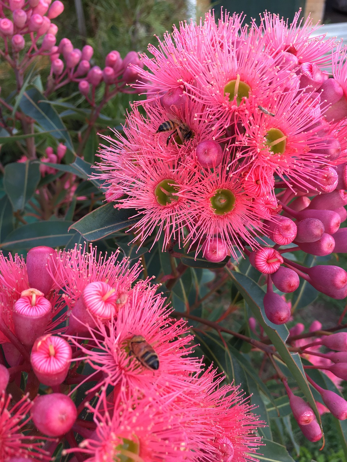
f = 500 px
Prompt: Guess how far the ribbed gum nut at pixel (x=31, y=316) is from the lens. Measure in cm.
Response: about 15.2 centimetres

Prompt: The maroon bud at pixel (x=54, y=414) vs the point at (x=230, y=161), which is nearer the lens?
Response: the maroon bud at pixel (x=54, y=414)

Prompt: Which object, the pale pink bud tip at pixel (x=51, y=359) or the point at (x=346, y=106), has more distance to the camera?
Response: the point at (x=346, y=106)

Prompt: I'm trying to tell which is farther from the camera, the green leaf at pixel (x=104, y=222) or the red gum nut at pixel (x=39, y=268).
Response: the green leaf

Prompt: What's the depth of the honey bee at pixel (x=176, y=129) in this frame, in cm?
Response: about 18.4 centimetres

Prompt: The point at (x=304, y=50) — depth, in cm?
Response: about 19.8 centimetres

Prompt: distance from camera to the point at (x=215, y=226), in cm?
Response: about 18.9 centimetres

